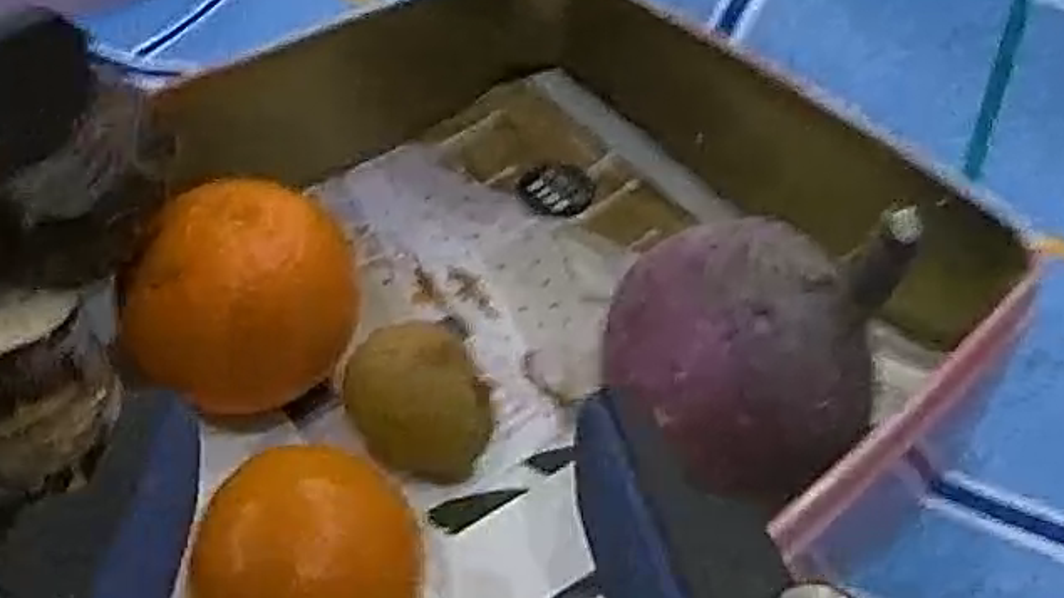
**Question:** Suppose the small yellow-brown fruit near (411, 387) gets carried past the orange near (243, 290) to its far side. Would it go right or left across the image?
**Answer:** Left.

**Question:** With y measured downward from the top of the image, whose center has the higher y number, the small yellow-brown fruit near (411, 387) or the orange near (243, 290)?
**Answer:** The small yellow-brown fruit.

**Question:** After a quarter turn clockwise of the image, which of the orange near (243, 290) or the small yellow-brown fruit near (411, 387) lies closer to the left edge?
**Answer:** The small yellow-brown fruit.

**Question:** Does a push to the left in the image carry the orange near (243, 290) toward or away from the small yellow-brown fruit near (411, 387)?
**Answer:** Away from.

